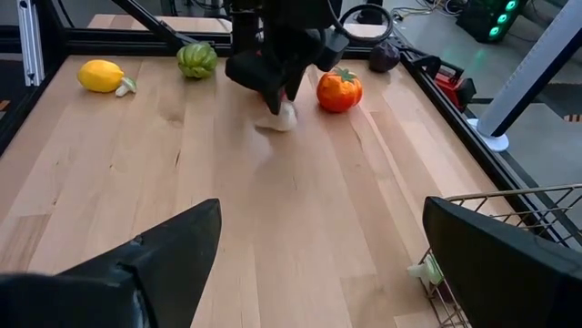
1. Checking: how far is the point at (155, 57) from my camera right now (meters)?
0.598 meters
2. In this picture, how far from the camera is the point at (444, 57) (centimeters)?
279.4 centimeters
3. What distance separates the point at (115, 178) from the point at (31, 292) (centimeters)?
40.6 centimeters
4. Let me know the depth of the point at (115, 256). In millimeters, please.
66 millimeters
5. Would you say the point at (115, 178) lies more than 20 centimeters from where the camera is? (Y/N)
Y
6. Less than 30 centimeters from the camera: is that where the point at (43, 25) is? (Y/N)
N
